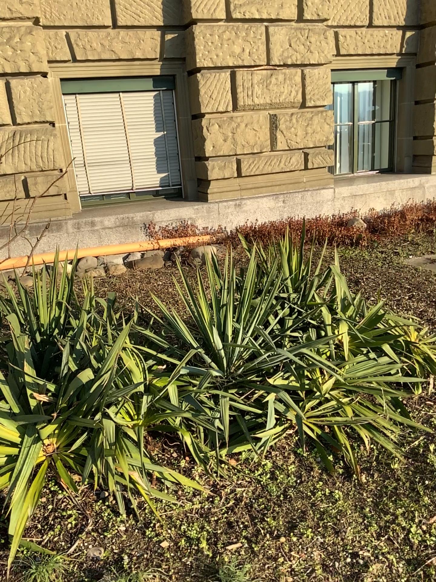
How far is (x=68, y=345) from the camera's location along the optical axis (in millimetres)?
2240

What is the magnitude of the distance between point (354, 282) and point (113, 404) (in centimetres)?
277

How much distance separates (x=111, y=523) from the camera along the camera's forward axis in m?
1.83

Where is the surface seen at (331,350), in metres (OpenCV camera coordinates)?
(0.58, 0.33, 2.45)

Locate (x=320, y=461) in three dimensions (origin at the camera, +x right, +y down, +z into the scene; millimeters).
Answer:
(462, 792, 2156)

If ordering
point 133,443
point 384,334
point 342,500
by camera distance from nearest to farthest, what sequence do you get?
point 342,500 < point 133,443 < point 384,334

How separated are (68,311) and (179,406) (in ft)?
2.28

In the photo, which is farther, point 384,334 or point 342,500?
point 384,334

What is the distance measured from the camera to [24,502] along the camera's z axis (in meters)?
1.74

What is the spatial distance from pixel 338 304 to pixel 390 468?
86 centimetres

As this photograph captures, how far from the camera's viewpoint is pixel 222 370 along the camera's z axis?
2.39 metres

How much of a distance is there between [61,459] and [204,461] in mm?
613

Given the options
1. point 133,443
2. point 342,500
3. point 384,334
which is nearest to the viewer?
point 342,500

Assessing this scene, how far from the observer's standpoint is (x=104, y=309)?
212 centimetres

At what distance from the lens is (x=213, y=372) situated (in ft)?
7.44

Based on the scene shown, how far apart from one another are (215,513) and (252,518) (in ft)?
0.47

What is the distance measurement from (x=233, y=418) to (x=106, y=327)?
0.80m

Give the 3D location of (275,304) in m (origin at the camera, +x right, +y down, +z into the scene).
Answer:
(0.31, 0.11, 2.58)

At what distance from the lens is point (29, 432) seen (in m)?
2.01

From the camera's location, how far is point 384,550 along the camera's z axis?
1.74 m

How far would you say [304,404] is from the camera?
2354mm

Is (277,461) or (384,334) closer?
(277,461)
